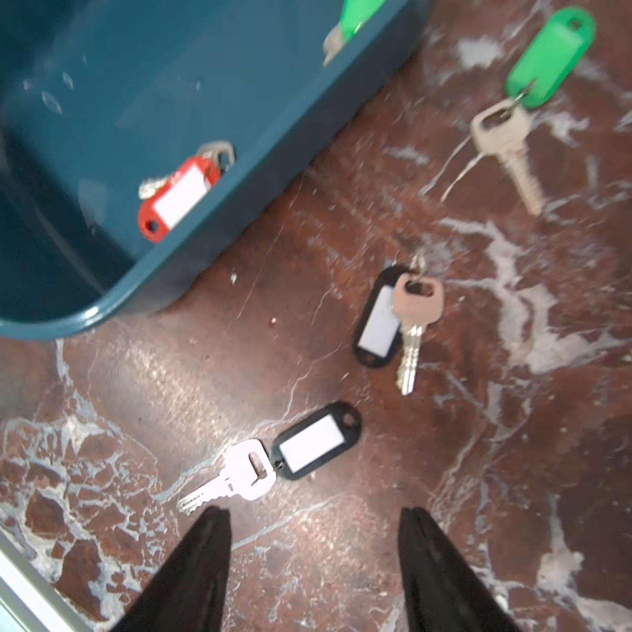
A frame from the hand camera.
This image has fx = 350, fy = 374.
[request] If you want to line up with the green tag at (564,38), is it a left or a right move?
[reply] Right.
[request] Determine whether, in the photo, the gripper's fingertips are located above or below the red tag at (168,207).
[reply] Below.
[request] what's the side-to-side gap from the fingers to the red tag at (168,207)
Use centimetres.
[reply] Left by 7.4 cm.
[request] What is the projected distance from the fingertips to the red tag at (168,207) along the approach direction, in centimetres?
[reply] 12.0 cm.
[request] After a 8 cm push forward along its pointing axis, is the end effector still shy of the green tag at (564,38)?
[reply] Yes.
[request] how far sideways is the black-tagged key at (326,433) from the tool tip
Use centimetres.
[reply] Right by 0.5 cm.
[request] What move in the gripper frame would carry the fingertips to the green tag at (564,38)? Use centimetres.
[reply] Right by 11.6 cm, up by 12.3 cm, forward by 14.1 cm.
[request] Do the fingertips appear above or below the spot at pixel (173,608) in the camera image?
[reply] Above.
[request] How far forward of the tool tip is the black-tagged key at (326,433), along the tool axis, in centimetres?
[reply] 6.9 cm.
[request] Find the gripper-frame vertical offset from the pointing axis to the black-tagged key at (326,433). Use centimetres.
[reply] Down by 3.6 cm.
